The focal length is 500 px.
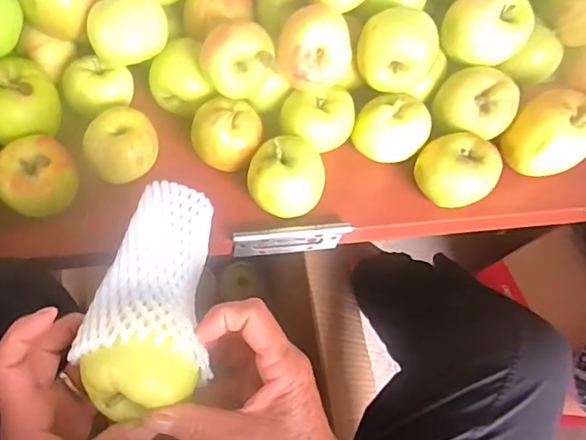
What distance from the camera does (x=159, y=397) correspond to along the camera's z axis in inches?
9.62

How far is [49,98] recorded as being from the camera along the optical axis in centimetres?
41.9

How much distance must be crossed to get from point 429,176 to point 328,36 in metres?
0.142

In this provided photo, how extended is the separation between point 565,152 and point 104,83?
400 millimetres

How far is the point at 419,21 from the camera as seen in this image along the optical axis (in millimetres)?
441

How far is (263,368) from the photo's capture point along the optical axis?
0.264 m

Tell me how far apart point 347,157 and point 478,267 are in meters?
0.480

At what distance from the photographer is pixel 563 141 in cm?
47.2

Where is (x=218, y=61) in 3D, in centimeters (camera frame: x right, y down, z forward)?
(-6.2, -12.4, 41.1)

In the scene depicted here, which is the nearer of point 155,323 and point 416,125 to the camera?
point 155,323

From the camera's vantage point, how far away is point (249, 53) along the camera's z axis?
41.2cm

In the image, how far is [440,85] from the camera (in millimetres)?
506

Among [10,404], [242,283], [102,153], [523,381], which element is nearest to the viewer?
[10,404]

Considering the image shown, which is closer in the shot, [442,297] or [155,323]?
[155,323]

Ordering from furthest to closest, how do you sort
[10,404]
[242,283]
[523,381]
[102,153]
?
[242,283]
[523,381]
[102,153]
[10,404]

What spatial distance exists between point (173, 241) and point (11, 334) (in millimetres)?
105

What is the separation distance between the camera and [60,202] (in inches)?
15.94

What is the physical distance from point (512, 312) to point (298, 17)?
0.321 metres

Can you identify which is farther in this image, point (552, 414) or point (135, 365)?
point (552, 414)

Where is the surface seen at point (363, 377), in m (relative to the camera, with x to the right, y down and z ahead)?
(0.083, 0.196, 0.625)

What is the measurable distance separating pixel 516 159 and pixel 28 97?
1.389ft

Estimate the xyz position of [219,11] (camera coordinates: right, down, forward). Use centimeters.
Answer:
(-6.8, -17.9, 45.6)

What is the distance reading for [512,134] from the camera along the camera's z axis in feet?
1.627
